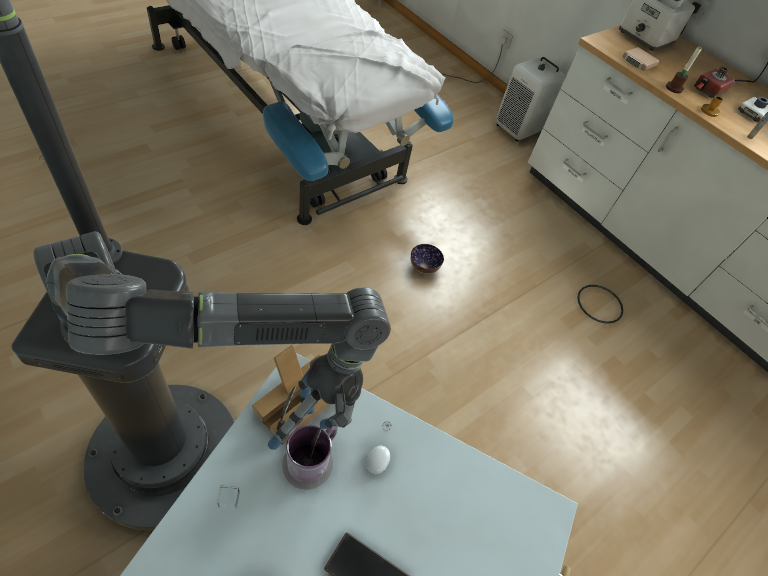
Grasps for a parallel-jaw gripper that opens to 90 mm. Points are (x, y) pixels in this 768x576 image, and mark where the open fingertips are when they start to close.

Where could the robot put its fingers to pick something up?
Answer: [[214, 498], [243, 500]]

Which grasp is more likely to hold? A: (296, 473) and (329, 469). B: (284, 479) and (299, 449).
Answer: B

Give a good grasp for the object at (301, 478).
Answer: [[284, 464], [331, 461]]

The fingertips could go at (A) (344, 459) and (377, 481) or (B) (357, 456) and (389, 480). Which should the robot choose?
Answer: B

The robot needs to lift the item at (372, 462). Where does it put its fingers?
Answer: [[364, 453], [390, 469]]

